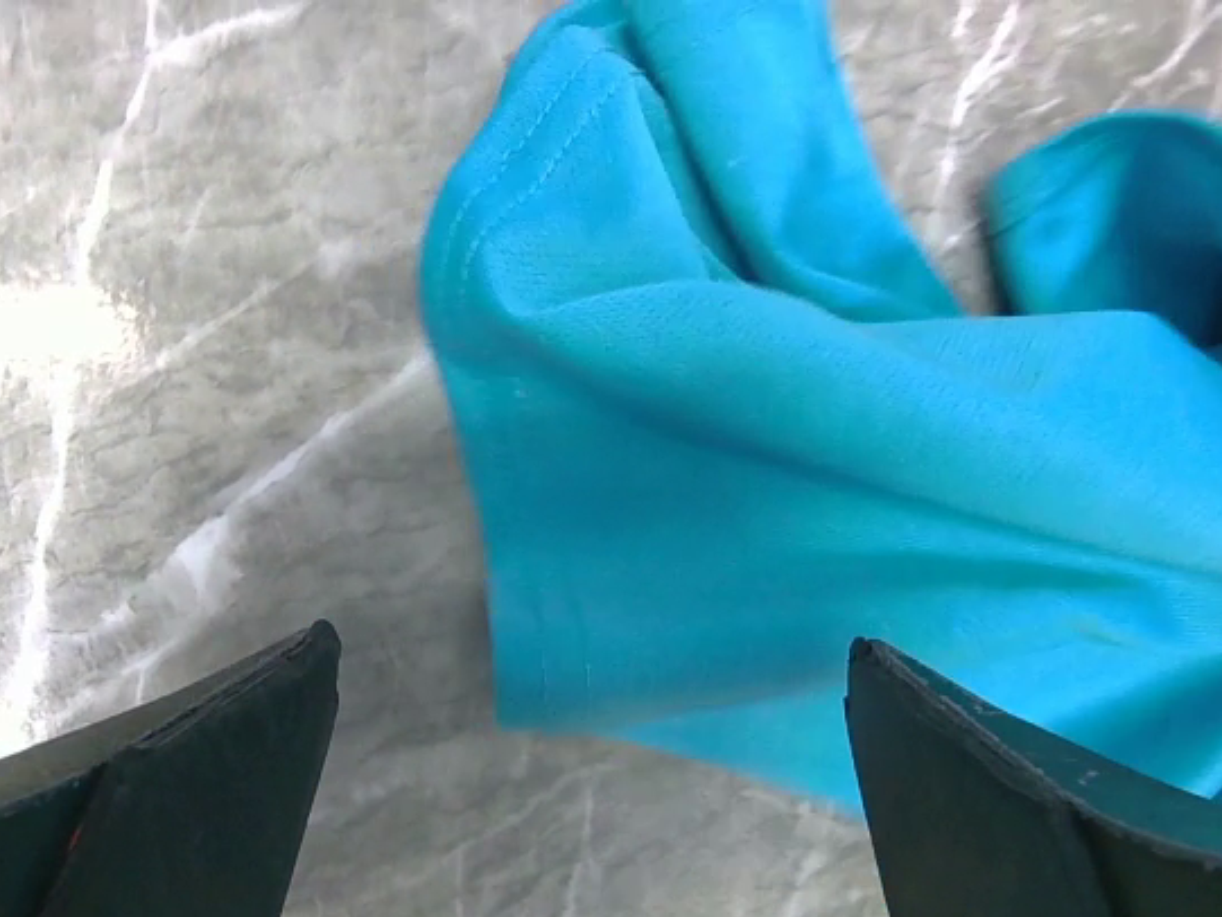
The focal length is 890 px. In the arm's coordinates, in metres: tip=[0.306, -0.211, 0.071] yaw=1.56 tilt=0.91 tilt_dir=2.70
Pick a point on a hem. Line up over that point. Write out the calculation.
Hem: pixel (543, 692)
Going straight down, the gripper lands at: (492, 611)
Gap right in the picture ~ 0.011 m
Gap up in the picture ~ -0.019 m
Picture right, in the arm's axes = (cos(yaw), sin(yaw)) = (cos(1.56), sin(1.56)) = (0.011, 1.000)
Picture up, in the arm's axes = (-sin(yaw), cos(yaw)) = (-1.000, 0.011)
Move = gap right * picture right + gap up * picture up = 0.011 * (0.011, 1.000) + (-0.019) * (-1.000, 0.011) = (0.019, 0.011) m
Goal = tip + move = (0.306, -0.211) + (0.019, 0.011) = (0.325, -0.200) m
Length of the move = sqrt(0.019**2 + 0.011**2) = 0.022 m
Lined up to begin with (within 0.02 m)? 0.022 >= 0.02, so no
